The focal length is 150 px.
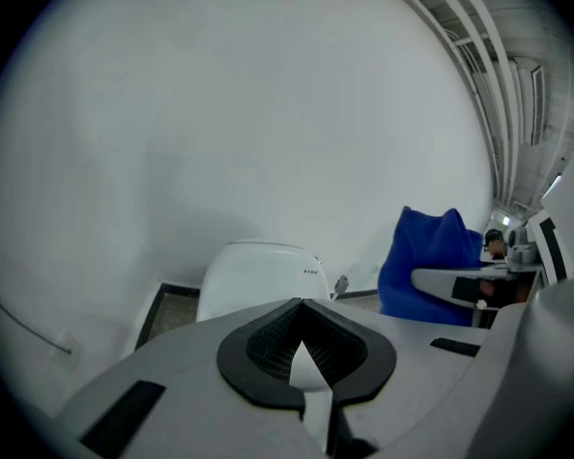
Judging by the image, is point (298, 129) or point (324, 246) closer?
point (298, 129)

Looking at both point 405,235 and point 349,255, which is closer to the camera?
point 405,235

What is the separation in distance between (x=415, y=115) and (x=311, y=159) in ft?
2.717

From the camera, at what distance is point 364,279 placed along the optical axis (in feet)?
3.649

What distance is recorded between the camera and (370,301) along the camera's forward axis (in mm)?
1226

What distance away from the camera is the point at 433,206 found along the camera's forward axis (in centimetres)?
97.8

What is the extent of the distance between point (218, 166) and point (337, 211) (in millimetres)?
611

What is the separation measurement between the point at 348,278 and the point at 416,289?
3.410ft

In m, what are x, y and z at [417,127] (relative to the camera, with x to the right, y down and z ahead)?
(0.855, -0.688, 0.628)

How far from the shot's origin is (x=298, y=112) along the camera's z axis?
0.508m

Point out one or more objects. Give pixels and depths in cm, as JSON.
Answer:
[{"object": "toilet", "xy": [261, 276], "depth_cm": 42.0}, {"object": "cloth", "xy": [425, 241], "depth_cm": 10.8}]

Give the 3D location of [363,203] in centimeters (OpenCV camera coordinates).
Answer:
(44.4, -15.3, 77.3)

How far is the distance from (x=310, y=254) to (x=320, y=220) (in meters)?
0.311

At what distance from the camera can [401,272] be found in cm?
12.1

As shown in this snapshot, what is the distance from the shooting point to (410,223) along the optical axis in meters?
0.119

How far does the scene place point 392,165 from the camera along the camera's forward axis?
27.99 inches

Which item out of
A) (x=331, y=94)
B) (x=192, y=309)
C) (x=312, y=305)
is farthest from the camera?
(x=192, y=309)

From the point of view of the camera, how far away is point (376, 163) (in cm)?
68.4
